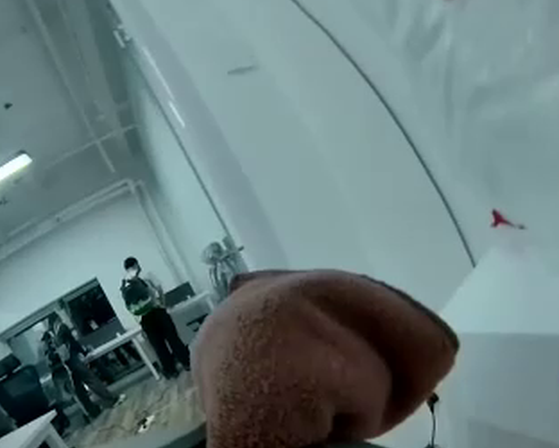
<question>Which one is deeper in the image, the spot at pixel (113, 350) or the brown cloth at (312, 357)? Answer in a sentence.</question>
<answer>As for the brown cloth at (312, 357) and the spot at pixel (113, 350), the farther away is the spot at pixel (113, 350).</answer>
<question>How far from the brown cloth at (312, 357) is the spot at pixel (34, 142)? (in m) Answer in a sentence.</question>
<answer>Measured point to point, the spot at pixel (34, 142) and the brown cloth at (312, 357) are 4.083 metres apart.</answer>
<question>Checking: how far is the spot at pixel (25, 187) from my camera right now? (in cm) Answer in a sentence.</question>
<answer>The estimated depth of the spot at pixel (25, 187) from the camera is 294.2 centimetres.</answer>
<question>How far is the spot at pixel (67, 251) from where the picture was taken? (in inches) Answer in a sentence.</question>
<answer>The estimated depth of the spot at pixel (67, 251) from the camera is 139.1 inches.</answer>
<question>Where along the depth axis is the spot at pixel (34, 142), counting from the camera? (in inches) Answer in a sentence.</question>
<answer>Looking through the camera, the spot at pixel (34, 142) is about 103.2 inches away.</answer>
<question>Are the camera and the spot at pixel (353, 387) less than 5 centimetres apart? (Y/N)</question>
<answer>N</answer>
